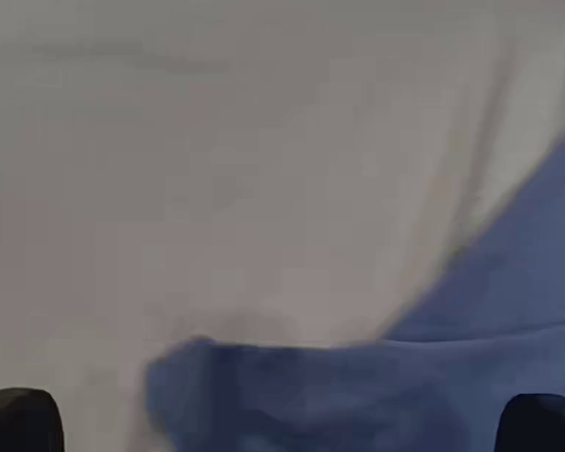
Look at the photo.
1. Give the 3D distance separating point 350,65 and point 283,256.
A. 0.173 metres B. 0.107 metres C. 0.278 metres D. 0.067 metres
A
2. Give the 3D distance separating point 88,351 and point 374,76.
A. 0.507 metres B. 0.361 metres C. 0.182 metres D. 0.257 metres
D
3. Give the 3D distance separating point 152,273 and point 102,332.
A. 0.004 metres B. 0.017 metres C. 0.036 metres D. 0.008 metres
C
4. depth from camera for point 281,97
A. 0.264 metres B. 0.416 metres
A
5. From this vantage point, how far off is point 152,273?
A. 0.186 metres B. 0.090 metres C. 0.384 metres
A
